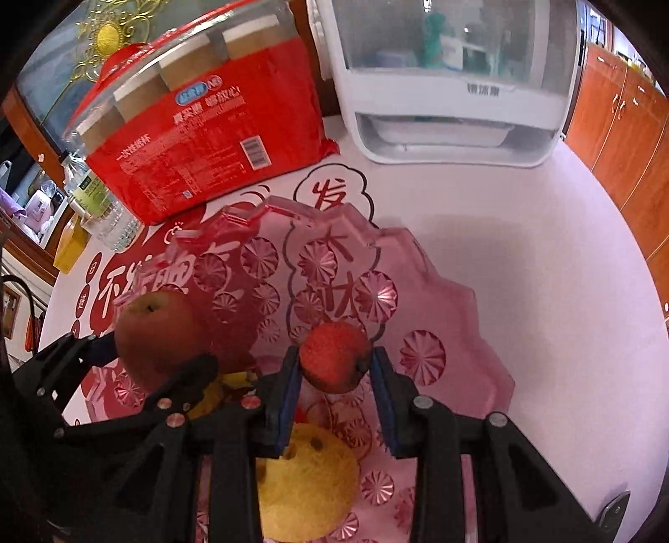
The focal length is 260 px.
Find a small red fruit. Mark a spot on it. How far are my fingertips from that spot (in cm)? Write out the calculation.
Where the fingertips would meet: at (337, 357), depth ≈ 12.9 cm
Small red fruit: at (335, 355), depth ≈ 10.4 cm
Ahead = object depth − fingertip depth = 10.4 − 12.9 = -2.5 cm
Right of the fingertips ≈ -0.1 cm
Down from the fingertips ≈ -0.8 cm
Straight-line distance = √(ahead² + right² + down²) = √((-2.5)² + (-0.1)² + (-0.8)²) = 2.6 cm
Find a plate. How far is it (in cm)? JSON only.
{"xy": [439, 292], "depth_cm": 11.6}
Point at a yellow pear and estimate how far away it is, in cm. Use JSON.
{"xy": [305, 489], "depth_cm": 8.6}
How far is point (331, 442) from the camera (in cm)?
11.0
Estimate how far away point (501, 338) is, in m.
0.157
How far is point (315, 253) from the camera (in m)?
0.161
